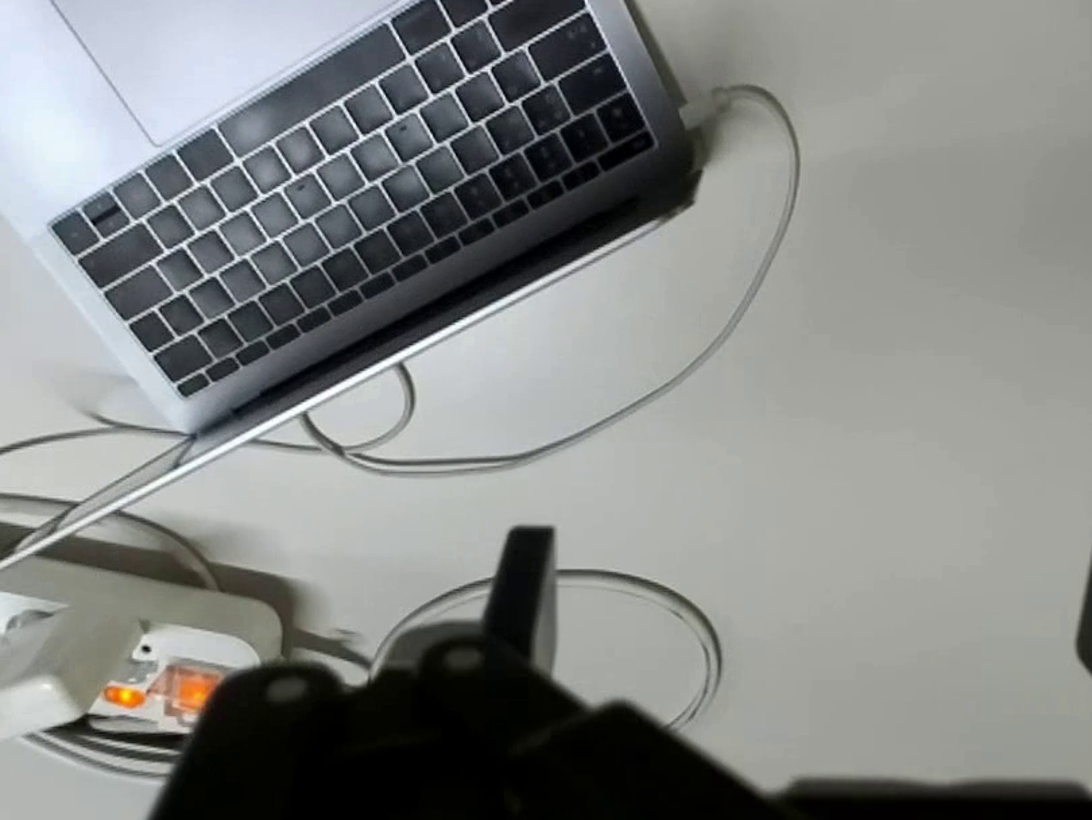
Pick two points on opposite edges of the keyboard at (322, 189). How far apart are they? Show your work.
Real size ≈ 27.5 cm
Edges: (112, 305), (601, 36)
Apparent size = √((601 - 112)² + (305 - 36)²) = 558 px
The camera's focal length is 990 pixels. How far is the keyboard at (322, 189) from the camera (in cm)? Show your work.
Depth = focal length × real size / apparent size = 990 × 27.5 / 558 = 48.8 cm
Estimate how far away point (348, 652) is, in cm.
60.2
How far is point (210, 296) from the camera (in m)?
0.49
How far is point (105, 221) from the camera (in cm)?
47.5
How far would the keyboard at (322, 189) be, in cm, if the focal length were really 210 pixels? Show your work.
Depth = focal length × real size / apparent size = 210 × 27.5 / 558 = 10.3 cm
